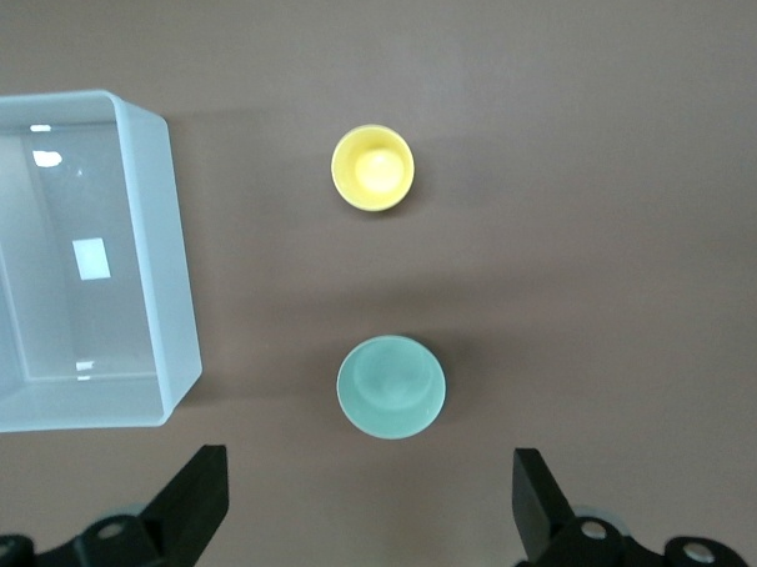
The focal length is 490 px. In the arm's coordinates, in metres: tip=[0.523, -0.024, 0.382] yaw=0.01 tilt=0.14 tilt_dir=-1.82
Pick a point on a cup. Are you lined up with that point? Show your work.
Cup: pixel (372, 169)
Spot straight below the gripper: (407, 250)
Offset right in the image ≈ -0.036 m
Offset up in the image ≈ 0.091 m
Image right, in the arm's axes = (cos(yaw), sin(yaw)) = (cos(0.01), sin(0.01)) = (1.000, 0.010)
Image up, in the arm's axes = (-sin(yaw), cos(yaw)) = (-0.010, 1.000)
Move = offset right × image right + offset up × image up = -0.036 × (1.000, 0.010) + 0.091 × (-0.010, 1.000) = (-0.037, 0.091) m
Target = tip + move = (0.523, -0.024) + (-0.037, 0.091) = (0.486, 0.067) m
Distance to move = √((-0.037)² + 0.091²) = 0.098 m
Lined up (within 0.02 m)? 0.098 ≥ 0.02, so no
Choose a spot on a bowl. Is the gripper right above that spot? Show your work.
Bowl: pixel (390, 386)
Spot straight below the gripper: (407, 250)
Offset right in the image ≈ -0.023 m
Offset up in the image ≈ -0.164 m
Image right, in the arm's axes = (cos(yaw), sin(yaw)) = (cos(0.01), sin(0.01)) = (1.000, 0.010)
Image up, in the arm's axes = (-sin(yaw), cos(yaw)) = (-0.010, 1.000)
Move = offset right × image right + offset up × image up = -0.023 × (1.000, 0.010) + (-0.164) × (-0.010, 1.000) = (-0.021, -0.164) m
Target = tip + move = (0.523, -0.024) + (-0.021, -0.164) = (0.502, -0.188) m
Distance to move = √((-0.021)² + (-0.164)²) = 0.165 m
Lined up (within 0.02 m)? 0.165 ≥ 0.02, so no
